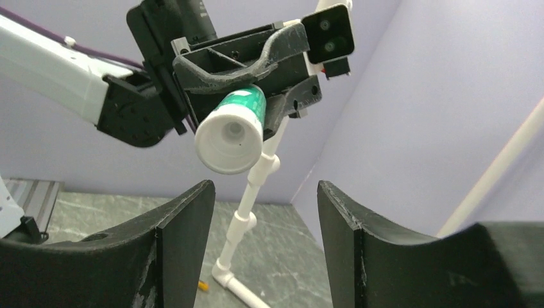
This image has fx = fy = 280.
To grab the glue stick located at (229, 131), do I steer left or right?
left
